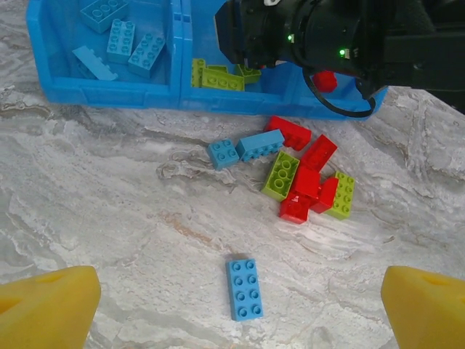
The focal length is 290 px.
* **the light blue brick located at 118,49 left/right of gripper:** Left
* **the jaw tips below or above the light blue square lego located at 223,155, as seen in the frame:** Below
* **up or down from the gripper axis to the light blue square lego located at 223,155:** Down
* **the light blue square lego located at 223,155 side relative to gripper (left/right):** Left
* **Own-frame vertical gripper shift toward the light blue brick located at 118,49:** Up
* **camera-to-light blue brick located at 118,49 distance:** 0.39 m
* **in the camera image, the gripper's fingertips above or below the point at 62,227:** Below
